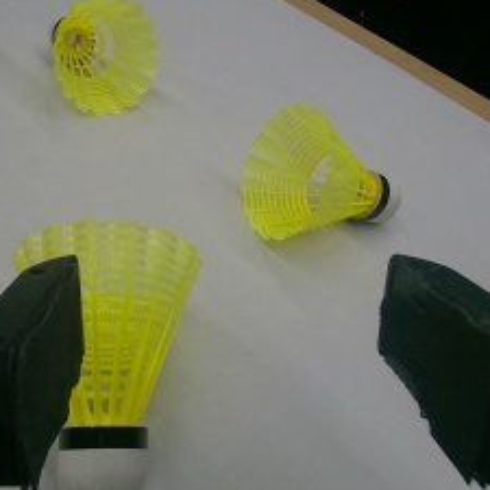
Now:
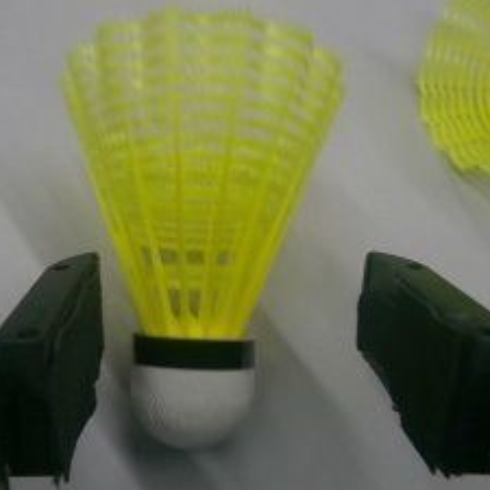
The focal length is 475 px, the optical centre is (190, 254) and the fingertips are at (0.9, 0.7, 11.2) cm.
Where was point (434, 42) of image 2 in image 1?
[249, 167]
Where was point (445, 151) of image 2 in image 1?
[258, 231]
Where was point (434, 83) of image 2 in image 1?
[252, 192]
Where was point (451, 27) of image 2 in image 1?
[257, 158]
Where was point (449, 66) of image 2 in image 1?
[260, 181]
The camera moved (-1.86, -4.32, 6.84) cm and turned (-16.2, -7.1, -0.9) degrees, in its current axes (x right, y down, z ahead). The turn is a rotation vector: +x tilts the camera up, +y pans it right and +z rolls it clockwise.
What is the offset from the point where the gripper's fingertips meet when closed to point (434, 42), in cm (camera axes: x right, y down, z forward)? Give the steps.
Same point in image 1: (249, 167)
Lens distortion: small
Without the rotation = (249, 167) rotated by (16.2, 7.1, 0.9) degrees = (322, 13)
Shift in x = 322 - 434 = -112 px
Pixels from centre = 322 - 190 = 132 px
Depth = (focal length × move right - pixels from centre × move ahead) / shift = (475 × (-1.86) - 132 × 6.84) / (-112) = (-883.5 - 902.88) / (-112) = -1786.38 / (-112) = 15.9 cm
Right of the camera = (x - centre x) × depth / focal length = (434 - 190) × 15.9 / 475 = 8.2 cm
Down from the camera = (y - centre y) × depth / focal length = (42 - 254) × 15.9 / 475 = -7.1 cm
From the fingertips = (right, down, depth) - fingertips = (8.2, -7.1, 15.9) - (0.9, 0.7, 11.2) = (7.3, -7.8, 4.7) cm
Between the fingers? no
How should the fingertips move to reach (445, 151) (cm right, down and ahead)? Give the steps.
Same point in image 1: (258, 231)
Lens distortion: small
Without the rotation = (258, 231) rotated by (16.2, 7.1, 0.9) degrees = (327, 90)
Shift in x = 327 - 445 = -118 px
Pixels from centre = 327 - 190 = 137 px
Depth = (focal length × move right - pixels from centre × move ahead) / shift = (475 × (-1.86) - 137 × 6.84) / (-118) = (-883.5 - 937.08) / (-118) = -1820.58 / (-118) = 15.4 cm
Right of the camera = (x - centre x) × depth / focal length = (445 - 190) × 15.4 / 475 = 8.3 cm
Down from the camera = (y - centre y) × depth / focal length = (151 - 254) × 15.4 / 475 = -3.3 cm
From the fingertips = (right, down, depth) - fingertips = (8.3, -3.3, 15.4) - (0.9, 0.7, 11.2) = (7.4, -4.0, 4.2) cm
Between the fingers? no
